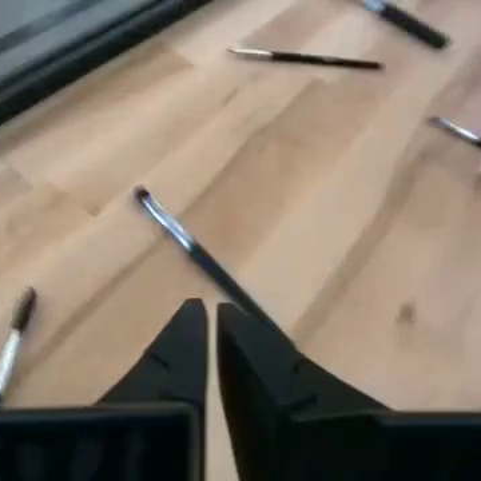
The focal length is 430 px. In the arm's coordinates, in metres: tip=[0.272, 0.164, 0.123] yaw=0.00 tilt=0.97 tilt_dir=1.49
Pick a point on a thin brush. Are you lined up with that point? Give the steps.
Thin brush: at (179, 239)
Where the gripper would land if it went straight down: (168, 427)
Error right in the picture ≈ 0.004 m
Error up in the picture ≈ 0.105 m
Picture right, in the arm's axes = (cos(yaw), sin(yaw)) = (cos(0.00), sin(0.00)) = (1.000, 0.000)
Picture up, in the arm's axes = (-sin(yaw), cos(yaw)) = (0.000, 1.000)
Move = error right × picture right + error up × picture up = 0.004 × (1.000, 0.000) + 0.105 × (0.000, 1.000) = (0.004, 0.105) m
Target = tip + move = (0.272, 0.164) + (0.004, 0.105) = (0.276, 0.269) m
Length of the move = √(0.004² + 0.105²) = 0.105 m
Lined up (within 0.02 m)? 0.105 ≥ 0.02, so no
